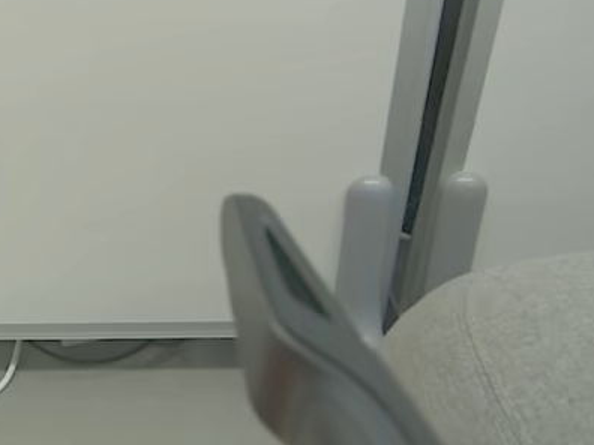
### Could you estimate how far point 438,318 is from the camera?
About 401 mm

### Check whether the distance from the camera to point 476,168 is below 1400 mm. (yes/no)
Yes

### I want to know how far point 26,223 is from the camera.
About 640 mm

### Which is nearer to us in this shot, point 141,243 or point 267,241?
Point 267,241

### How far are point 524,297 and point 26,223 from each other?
About 429 mm

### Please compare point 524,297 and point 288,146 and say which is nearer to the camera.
Point 524,297

